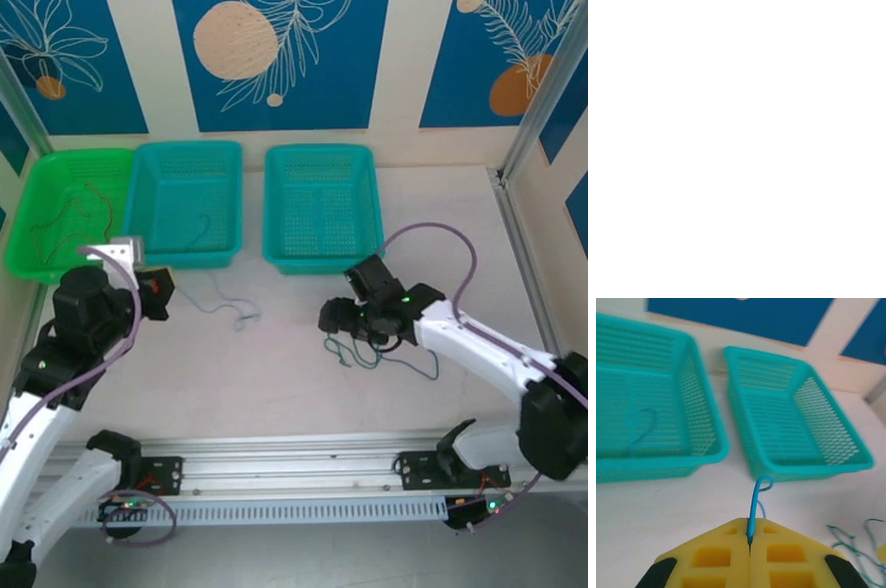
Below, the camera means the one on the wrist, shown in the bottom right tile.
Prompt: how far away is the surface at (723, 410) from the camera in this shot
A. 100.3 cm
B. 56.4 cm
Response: B

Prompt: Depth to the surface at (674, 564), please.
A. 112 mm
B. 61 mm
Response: B

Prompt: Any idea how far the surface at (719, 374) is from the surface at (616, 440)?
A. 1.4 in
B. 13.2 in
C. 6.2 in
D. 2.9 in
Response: B

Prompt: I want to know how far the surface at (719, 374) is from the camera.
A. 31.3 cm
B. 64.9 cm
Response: B

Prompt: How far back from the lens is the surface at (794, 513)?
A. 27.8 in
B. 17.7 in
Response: B

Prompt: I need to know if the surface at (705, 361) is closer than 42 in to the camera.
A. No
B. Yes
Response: B

